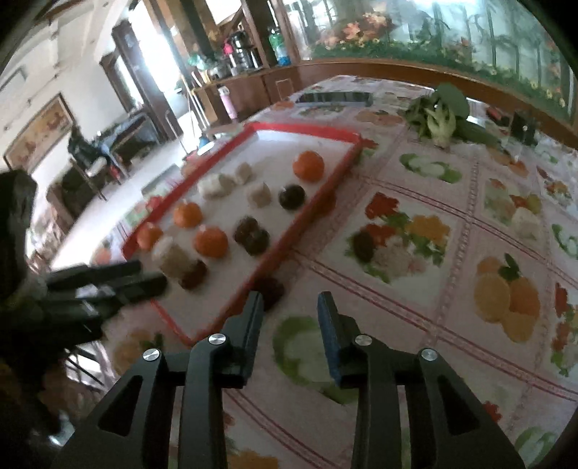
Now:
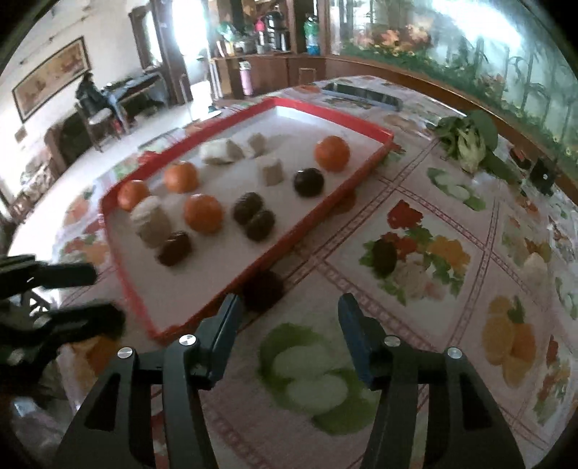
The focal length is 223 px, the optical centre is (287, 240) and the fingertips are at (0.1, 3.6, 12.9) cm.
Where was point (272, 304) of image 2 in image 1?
[277, 303]
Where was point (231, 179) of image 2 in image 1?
[228, 208]
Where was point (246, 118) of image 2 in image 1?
[231, 150]
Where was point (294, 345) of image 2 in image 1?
[299, 332]
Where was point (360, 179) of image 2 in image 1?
[335, 183]
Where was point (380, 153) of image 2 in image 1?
[350, 155]
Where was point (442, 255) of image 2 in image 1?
[421, 232]
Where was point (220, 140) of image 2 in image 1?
[213, 176]
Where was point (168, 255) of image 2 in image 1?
[188, 281]
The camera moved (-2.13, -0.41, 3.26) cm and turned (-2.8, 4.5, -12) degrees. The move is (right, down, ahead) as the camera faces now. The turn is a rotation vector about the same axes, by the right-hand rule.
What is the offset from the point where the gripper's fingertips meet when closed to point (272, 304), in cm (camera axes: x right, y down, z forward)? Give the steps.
Same point in image 1: (277, 303)
Lens distortion: small
Without the rotation = (277, 303) rotated by (2.8, -4.5, 12) degrees = (248, 287)
Parallax in x = 248 - 272 = -24 px
Pixels from centre = 248 - 287 = -39 px
Depth = (focal length × move right - pixels from centre × move ahead) / parallax = (223 × (-2.13) - (-39) × 3.26) / (-24) = (-474.99 - (-127.14)) / (-24) = -347.85 / (-24) = 14.5 cm
Right of the camera = (x - centre x) × depth / focal length = (272 - 287) × 14.5 / 223 = -1.0 cm
Down from the camera = (y - centre y) × depth / focal length = (304 - 240) × 14.5 / 223 = 4.2 cm
From the fingertips = (right, down, depth) - fingertips = (-1.0, 4.2, 14.5) - (0.1, 3.6, 12.9) = (-1.1, 0.6, 1.6) cm
Would closing now pinch that exact spot? maybe
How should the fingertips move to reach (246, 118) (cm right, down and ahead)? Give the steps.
Same point in image 1: (231, 150)
Lens distortion: too large to triangulate
Estimated depth ≈ 28.2 cm
Right of the camera ≈ -6.0 cm
Down from the camera ≈ -17.6 cm
From the fingertips = (right, down, depth) - fingertips = (-6.0, -17.6, 28.2) - (0.1, 3.6, 12.9) = (-6.1, -21.2, 15.3) cm
Would closing now pinch that exact spot? no
